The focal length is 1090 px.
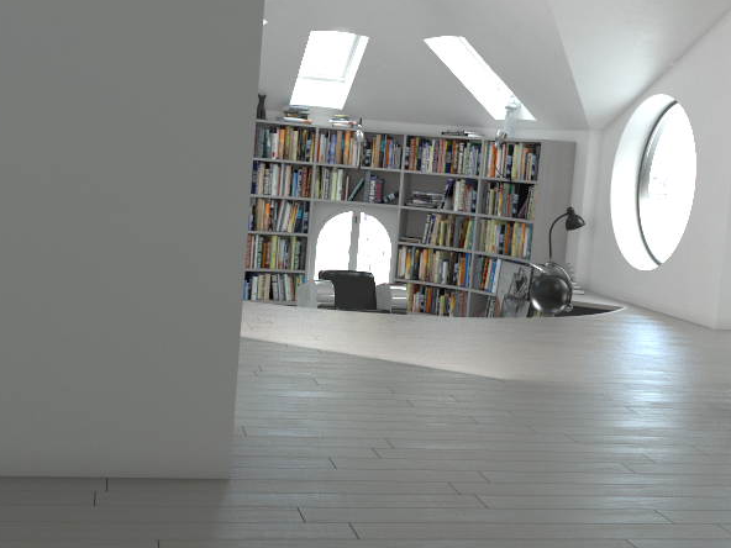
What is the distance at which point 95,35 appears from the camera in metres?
3.12

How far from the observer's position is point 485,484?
352 centimetres

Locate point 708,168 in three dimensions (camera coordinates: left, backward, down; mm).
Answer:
(-2583, -8215, -796)

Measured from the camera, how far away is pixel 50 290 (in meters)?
3.17

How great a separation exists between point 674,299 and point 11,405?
6.42 metres

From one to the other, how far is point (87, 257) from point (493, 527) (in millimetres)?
1399

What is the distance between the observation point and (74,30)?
10.2 ft

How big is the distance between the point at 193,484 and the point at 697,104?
6303 mm

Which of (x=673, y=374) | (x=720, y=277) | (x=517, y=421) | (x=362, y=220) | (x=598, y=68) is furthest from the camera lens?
(x=362, y=220)

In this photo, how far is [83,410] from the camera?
323 centimetres

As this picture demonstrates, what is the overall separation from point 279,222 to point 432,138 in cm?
187

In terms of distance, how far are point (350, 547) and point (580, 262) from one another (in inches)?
300

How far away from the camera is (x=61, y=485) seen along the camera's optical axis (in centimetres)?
316

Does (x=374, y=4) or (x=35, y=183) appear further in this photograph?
(x=374, y=4)

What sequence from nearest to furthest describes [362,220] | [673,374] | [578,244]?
[673,374] → [578,244] → [362,220]

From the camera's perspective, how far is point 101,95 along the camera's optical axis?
10.3 ft

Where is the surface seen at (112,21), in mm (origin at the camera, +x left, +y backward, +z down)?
(721, -3127, -722)

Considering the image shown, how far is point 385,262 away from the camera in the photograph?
37241 mm

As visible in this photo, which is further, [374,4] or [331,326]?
[374,4]

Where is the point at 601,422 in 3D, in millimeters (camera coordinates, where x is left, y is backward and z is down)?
(-986, -4561, 620)

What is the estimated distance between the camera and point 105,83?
3142mm

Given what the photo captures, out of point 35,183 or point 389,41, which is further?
point 389,41

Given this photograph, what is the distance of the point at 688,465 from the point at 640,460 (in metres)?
0.17
